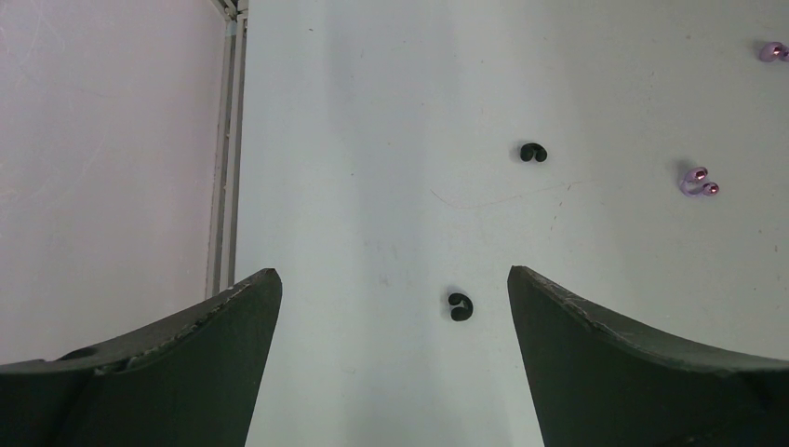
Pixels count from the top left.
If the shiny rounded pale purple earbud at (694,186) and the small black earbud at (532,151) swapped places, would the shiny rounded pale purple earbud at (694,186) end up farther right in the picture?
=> No
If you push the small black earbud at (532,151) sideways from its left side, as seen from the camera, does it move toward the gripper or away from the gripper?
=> Away from the gripper
